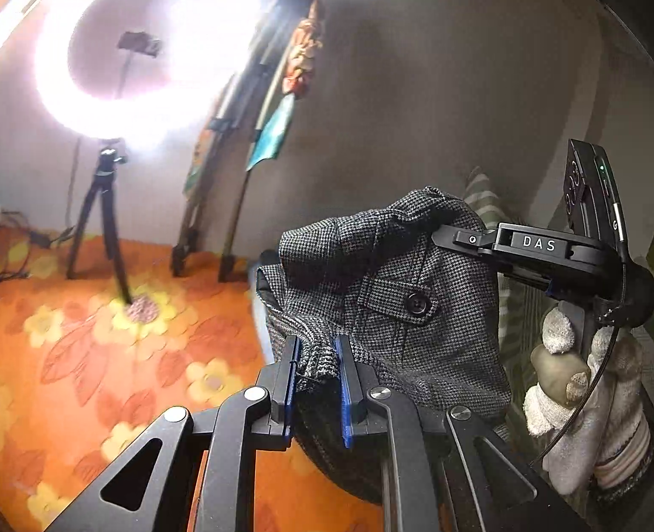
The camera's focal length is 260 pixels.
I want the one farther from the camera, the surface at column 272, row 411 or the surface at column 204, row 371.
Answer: The surface at column 204, row 371.
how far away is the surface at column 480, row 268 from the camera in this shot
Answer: 17.5 cm.
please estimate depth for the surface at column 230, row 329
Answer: 35.0 cm.
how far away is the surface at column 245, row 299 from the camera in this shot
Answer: 42.0 cm.
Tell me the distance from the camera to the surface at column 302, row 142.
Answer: 43.8 cm.
